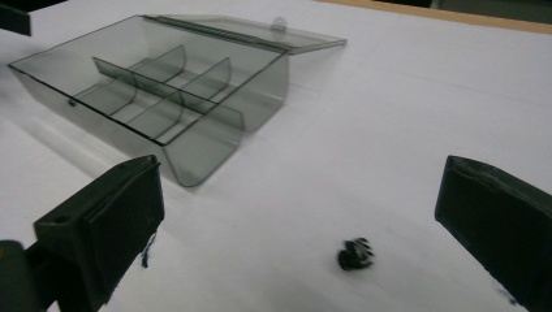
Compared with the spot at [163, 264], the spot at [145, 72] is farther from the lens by 104 millimetres.
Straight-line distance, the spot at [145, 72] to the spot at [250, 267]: 198 millimetres.
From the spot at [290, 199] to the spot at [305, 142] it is 51 millimetres.
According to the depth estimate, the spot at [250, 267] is 143 millimetres from the camera.
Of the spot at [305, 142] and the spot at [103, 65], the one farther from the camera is the spot at [103, 65].
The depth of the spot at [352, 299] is 130 millimetres.
